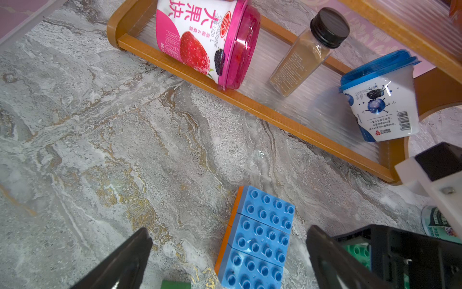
(1) From the camera's view, which side of the spice bottle near (328, 31) faces away from the blue slab near (254, 238), right or left, so a sideways reach there won't hit the blue slab near (254, 238)?
Solution: Right.
(2) If a horizontal line sweeps down the photo from its top edge, which would it touch first, the spice bottle near (328, 31) or the blue slab near (254, 238)?
Solution: The spice bottle.
(3) The spice bottle near (328, 31) sits toward which compass direction, west or east, if this photo was taken with the camera level and looking south?
Solution: West.
(4) Measuring in pixels up from the bottom edge of the photo, is the spice bottle near (328, 31) at a greater height than the blue block near (260, 206)?
Solution: Yes.
